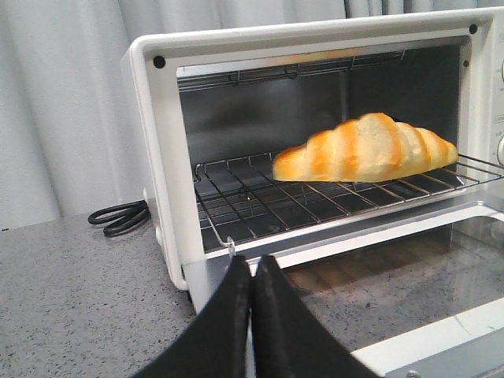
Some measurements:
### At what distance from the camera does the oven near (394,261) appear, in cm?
33.5 cm.

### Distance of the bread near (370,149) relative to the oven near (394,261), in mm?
104 mm.

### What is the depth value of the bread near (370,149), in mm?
306 mm.

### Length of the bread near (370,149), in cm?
13.5 cm.

